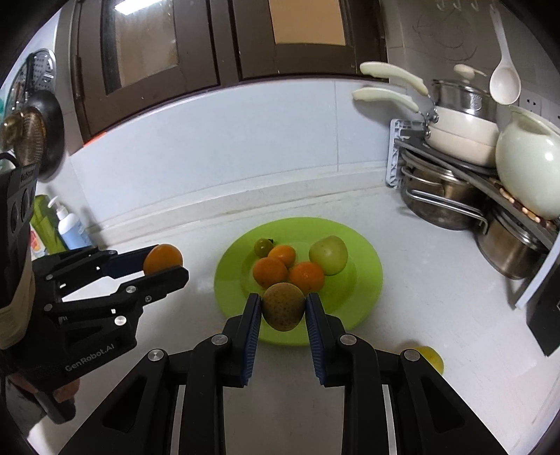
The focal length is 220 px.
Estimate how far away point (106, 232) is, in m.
0.394
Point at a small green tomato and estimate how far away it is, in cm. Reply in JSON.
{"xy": [263, 247], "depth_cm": 30.8}
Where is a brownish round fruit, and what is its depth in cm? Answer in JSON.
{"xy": [284, 306], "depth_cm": 10.9}
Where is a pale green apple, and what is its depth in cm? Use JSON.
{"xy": [328, 254], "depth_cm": 25.7}
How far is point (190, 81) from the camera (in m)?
0.322
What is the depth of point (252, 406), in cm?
16.3
